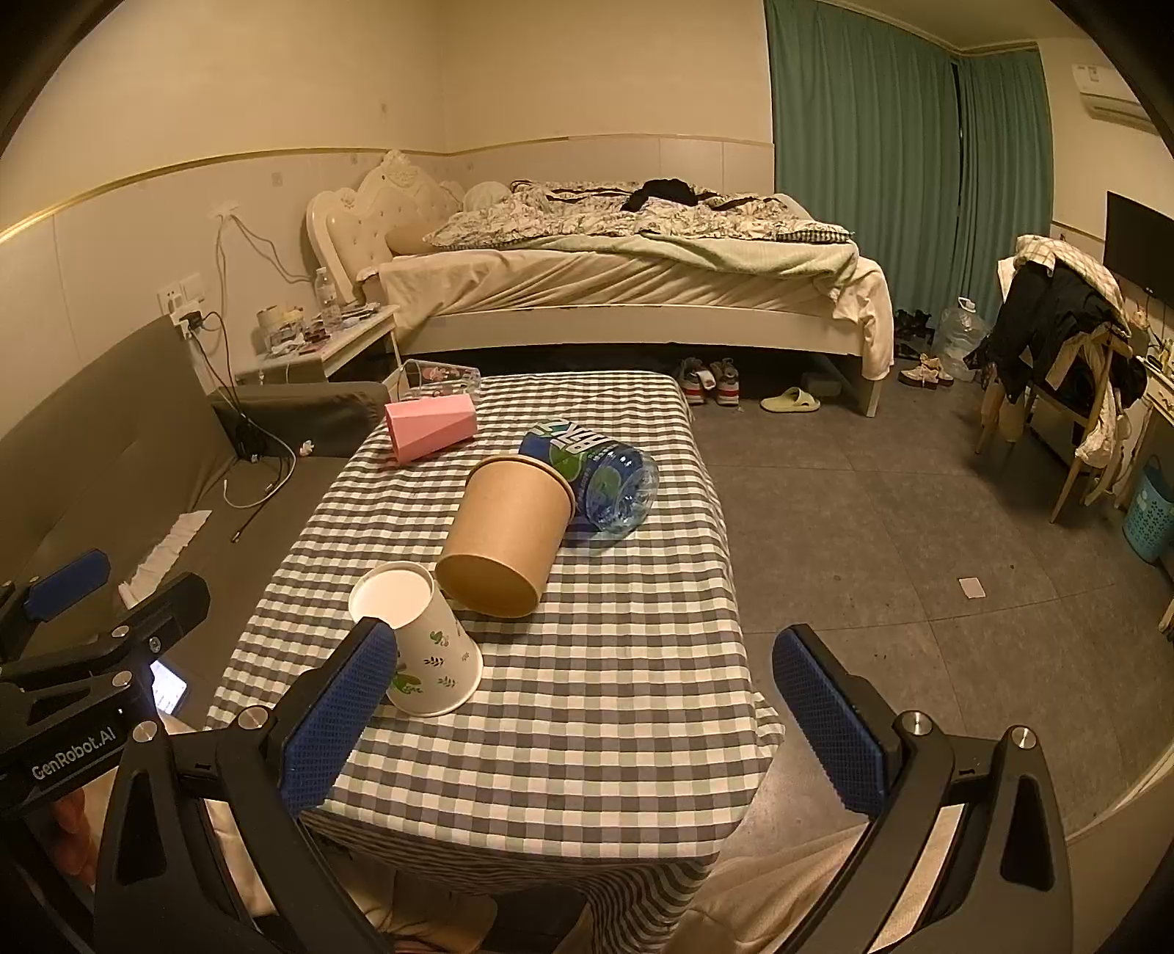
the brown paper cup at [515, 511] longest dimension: 11.4cm.
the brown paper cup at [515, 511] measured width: 7.1cm.
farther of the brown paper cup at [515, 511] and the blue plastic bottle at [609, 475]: The blue plastic bottle.
